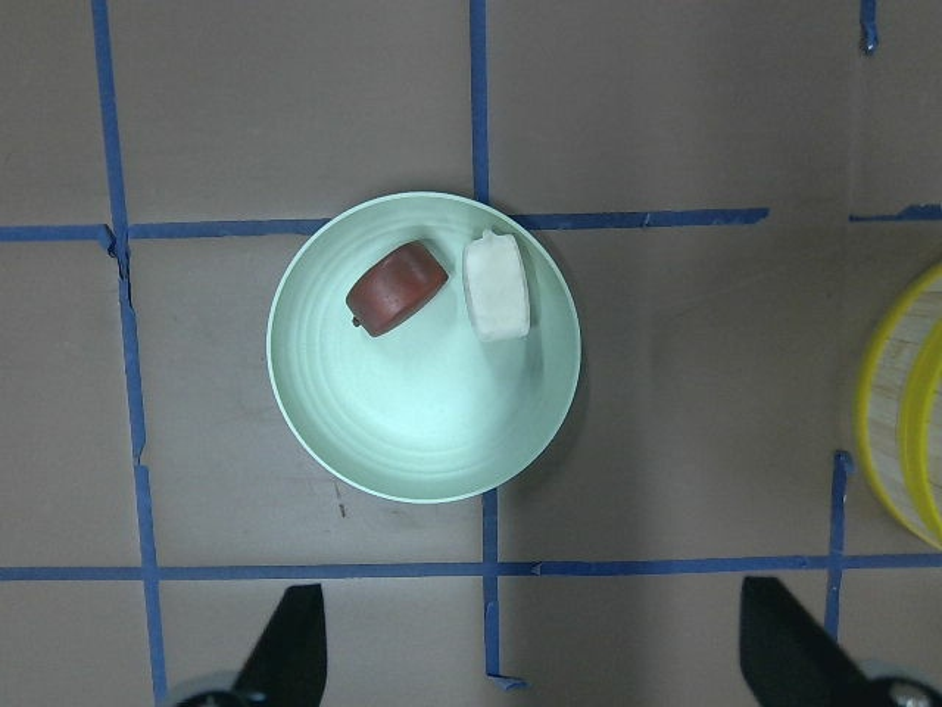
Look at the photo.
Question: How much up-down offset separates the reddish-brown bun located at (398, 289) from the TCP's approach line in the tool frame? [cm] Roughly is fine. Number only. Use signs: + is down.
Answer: -7

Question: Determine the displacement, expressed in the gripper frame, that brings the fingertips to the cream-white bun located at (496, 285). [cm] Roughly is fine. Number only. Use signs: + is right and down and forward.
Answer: (0, -7, 26)

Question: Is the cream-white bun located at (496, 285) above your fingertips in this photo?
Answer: yes

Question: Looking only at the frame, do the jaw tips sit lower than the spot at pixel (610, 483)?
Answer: yes

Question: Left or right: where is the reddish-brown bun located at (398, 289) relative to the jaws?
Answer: left

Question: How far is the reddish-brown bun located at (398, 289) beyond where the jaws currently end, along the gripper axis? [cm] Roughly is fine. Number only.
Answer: 26

